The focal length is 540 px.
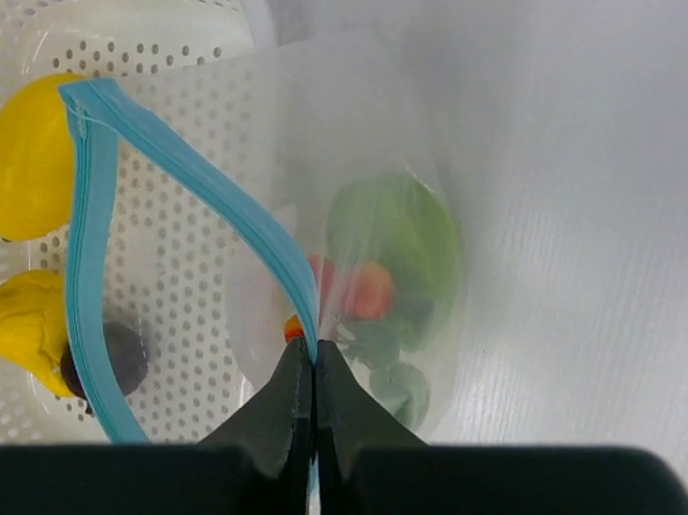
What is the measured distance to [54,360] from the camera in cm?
33.7

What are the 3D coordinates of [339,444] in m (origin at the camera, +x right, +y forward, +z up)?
(-0.001, 0.076, -0.027)

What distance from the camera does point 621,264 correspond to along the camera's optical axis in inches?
11.35

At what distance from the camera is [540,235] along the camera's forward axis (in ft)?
0.97

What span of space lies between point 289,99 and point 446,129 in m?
0.09

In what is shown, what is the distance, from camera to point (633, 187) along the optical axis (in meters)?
0.28

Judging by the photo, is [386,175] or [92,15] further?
[92,15]

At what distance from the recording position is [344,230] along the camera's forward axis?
313 mm

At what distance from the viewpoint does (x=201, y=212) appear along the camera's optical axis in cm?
33.9

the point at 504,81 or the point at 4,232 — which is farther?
the point at 4,232

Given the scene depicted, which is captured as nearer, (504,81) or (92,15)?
(504,81)

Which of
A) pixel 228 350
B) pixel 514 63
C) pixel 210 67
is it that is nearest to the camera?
pixel 514 63

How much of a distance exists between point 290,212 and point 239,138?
0.06m

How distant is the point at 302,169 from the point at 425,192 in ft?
0.23

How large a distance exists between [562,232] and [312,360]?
21.3 cm

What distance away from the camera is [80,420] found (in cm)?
38.9

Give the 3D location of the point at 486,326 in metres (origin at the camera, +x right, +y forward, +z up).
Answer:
(0.081, 0.310, -0.039)

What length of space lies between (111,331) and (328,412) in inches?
11.77

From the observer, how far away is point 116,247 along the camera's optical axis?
1.174 ft

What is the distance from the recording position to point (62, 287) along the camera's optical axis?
34.0cm

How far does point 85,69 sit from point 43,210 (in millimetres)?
98

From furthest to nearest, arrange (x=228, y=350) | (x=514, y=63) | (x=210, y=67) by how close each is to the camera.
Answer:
(x=228, y=350), (x=210, y=67), (x=514, y=63)

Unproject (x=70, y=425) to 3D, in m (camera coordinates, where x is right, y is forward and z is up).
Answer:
(-0.207, 0.391, -0.127)
